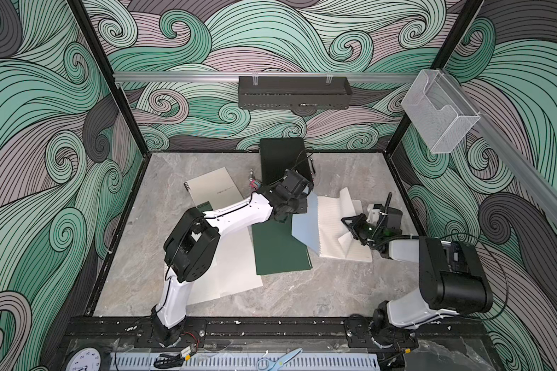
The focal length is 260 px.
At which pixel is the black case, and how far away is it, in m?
(278, 155), 1.166 m
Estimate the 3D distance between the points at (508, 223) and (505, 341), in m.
0.32
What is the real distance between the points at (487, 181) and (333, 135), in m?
0.60
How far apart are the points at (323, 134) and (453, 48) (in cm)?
54.4
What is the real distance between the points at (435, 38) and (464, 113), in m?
0.29
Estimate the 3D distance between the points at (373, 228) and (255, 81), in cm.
65.5
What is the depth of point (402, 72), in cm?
97.4
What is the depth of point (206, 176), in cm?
113.6
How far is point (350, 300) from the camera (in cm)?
81.3
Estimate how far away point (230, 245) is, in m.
0.93
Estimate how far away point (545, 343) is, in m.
0.60
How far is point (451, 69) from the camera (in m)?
0.89
